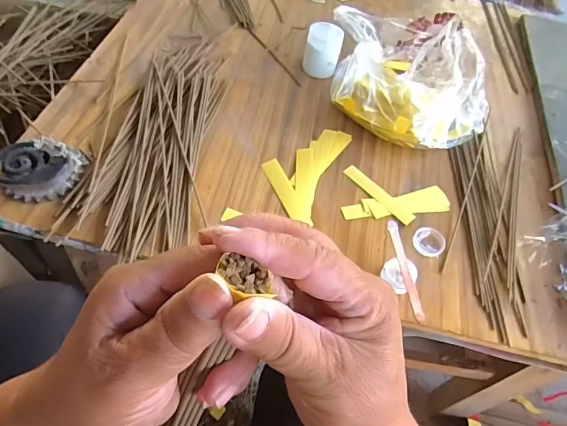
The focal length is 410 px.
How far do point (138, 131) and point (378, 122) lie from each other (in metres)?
0.33

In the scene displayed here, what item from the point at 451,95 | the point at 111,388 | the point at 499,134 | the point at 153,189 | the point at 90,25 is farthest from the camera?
the point at 90,25

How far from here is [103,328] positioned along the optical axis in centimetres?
15.6

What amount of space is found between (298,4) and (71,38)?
1.365 feet

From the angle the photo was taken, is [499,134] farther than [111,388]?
Yes

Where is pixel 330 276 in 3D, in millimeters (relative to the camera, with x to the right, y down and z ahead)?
(19, 25, 164)

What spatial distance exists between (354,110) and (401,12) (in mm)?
382

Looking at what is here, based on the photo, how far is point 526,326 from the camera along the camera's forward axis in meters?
0.46

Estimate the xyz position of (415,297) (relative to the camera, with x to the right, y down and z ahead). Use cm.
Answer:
(13.9, 8.9, 43.7)

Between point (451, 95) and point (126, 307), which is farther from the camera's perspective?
point (451, 95)

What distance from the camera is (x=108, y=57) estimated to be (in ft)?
2.05

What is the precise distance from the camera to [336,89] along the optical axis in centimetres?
63.2

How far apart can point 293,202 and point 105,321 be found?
377 mm

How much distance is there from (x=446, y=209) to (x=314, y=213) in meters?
0.18

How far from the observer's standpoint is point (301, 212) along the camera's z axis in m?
0.51

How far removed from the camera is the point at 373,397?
169 mm

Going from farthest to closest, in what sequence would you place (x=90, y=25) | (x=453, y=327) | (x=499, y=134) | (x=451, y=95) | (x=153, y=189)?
(x=90, y=25), (x=499, y=134), (x=451, y=95), (x=153, y=189), (x=453, y=327)

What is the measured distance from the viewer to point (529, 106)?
689 millimetres

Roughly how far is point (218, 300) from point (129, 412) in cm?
5.5

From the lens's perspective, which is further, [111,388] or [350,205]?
[350,205]

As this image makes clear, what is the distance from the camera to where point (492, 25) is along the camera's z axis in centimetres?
83.4

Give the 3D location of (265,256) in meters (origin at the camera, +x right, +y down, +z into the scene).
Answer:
(-0.007, 0.017, 0.160)

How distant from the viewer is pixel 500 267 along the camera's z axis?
49.5 cm
